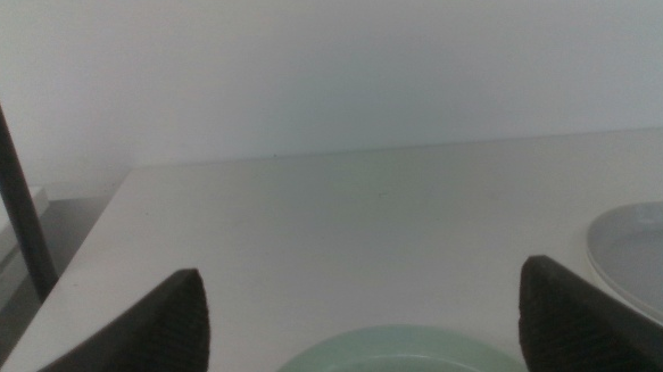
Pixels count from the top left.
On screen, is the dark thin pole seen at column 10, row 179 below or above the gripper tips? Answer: above
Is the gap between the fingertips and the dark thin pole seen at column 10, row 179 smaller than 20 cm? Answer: nope
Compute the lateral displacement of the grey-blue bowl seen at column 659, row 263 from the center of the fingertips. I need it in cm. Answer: 24.9 cm to the right
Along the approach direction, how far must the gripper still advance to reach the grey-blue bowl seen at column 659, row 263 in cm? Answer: 26.8 cm
